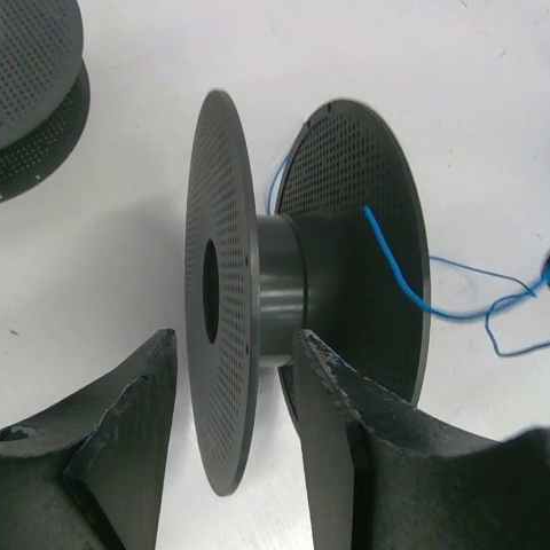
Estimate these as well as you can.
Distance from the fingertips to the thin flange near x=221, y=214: 73 mm.
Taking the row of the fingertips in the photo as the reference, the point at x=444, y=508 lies below it.
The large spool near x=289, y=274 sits 90 mm from the gripper's fingertips.
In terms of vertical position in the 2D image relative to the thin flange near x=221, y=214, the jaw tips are further down.
